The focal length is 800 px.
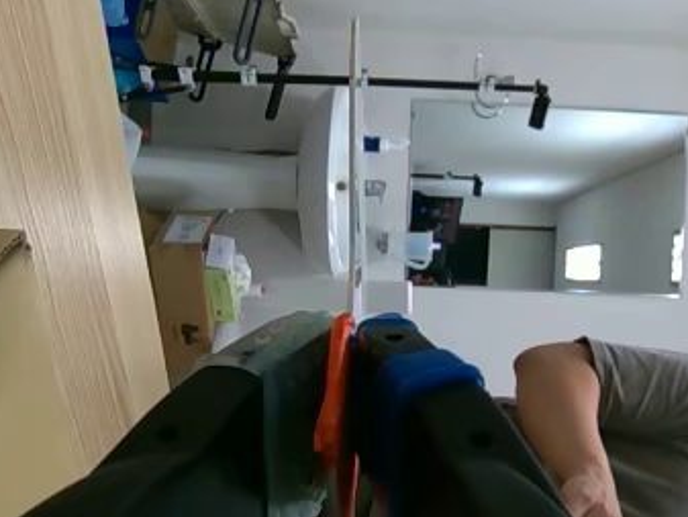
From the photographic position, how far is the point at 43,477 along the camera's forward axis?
7.08 inches

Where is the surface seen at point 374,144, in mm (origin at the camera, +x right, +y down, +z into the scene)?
(97, -342, 2453)

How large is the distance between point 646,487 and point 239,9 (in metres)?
1.656

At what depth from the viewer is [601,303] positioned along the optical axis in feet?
7.943

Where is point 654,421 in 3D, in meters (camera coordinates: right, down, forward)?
(0.372, 0.196, 0.917)

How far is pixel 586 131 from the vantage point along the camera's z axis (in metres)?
2.480

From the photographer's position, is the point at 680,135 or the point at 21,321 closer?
the point at 21,321

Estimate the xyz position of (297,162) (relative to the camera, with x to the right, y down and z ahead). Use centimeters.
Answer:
(-12.5, -26.2, 226.2)

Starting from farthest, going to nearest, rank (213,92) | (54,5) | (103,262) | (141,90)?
(213,92)
(141,90)
(103,262)
(54,5)

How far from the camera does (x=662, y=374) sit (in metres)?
0.918

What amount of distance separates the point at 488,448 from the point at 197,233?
84.57 inches

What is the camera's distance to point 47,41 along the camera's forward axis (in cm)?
42.1

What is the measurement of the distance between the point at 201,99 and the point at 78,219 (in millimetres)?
2058

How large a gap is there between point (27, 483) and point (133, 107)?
7.338 feet

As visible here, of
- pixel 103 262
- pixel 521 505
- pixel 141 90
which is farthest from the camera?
pixel 141 90

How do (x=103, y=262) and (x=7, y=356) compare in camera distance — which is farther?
(x=103, y=262)

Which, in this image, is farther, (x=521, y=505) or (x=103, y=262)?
(x=103, y=262)

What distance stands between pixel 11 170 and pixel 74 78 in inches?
3.45

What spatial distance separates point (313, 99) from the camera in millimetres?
2434

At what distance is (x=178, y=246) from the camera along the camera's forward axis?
6.940 feet

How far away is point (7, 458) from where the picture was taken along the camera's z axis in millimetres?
164

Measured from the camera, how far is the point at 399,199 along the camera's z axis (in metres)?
2.475

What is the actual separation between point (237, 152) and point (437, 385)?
2404mm
